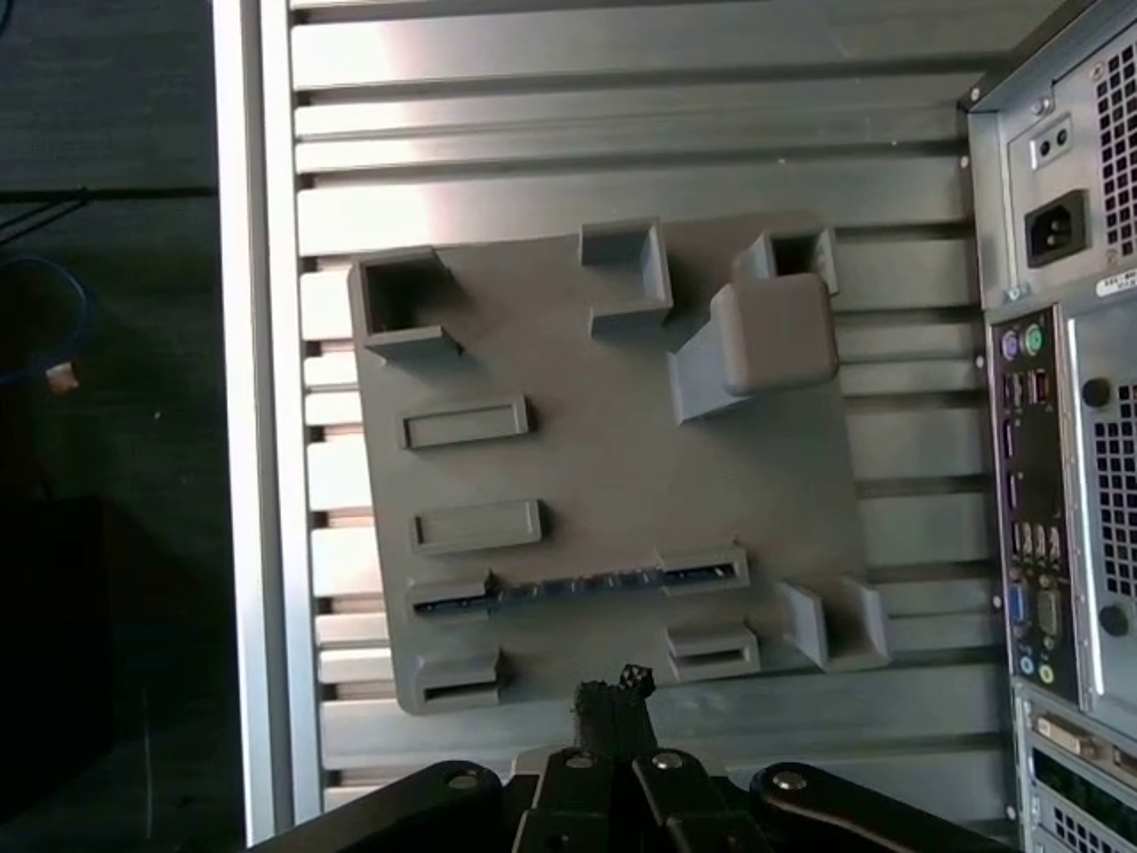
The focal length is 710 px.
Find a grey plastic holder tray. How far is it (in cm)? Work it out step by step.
Pixel: (610, 466)
Endpoints: (373, 487), (844, 432)
Size in the image = sqrt((844 - 373)**2 + (487 - 432)**2) = 474 px
Real size ~ 21.4 cm
Distance from the camera = focal length * real size / size in the image = 710 * 21.4 / 474 = 32.1 cm
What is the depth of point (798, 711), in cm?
31.9
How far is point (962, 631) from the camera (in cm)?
32.2
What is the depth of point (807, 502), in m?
0.317
